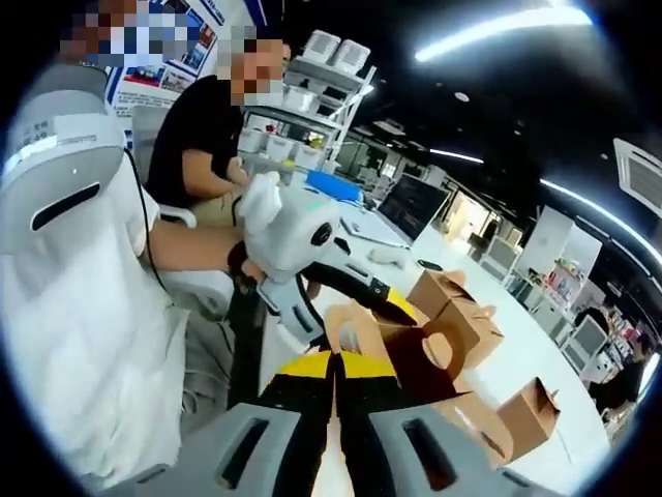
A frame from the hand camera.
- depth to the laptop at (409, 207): 0.8 m
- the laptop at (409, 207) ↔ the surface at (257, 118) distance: 3.5 m
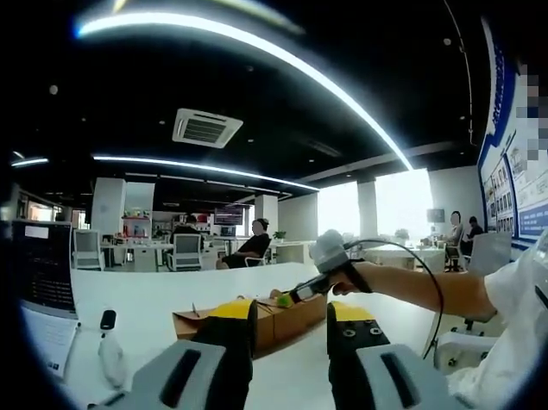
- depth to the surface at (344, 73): 1.6 m
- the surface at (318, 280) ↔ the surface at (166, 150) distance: 3.8 m
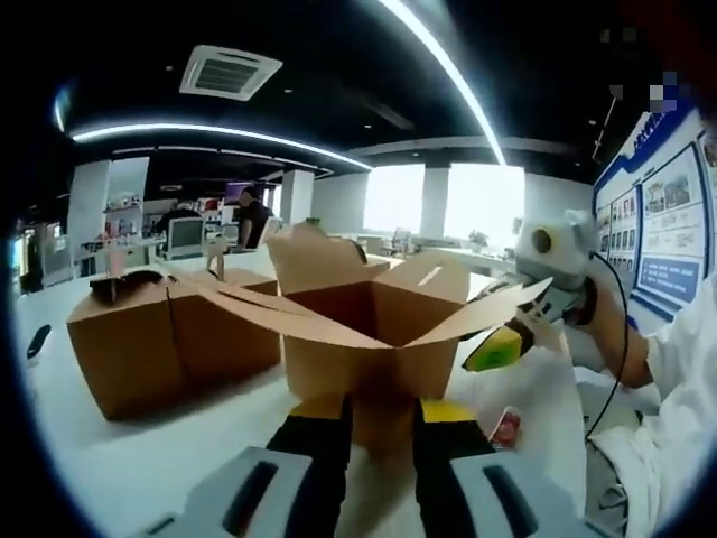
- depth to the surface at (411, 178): 4.4 m
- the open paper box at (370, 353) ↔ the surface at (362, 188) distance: 5.3 m
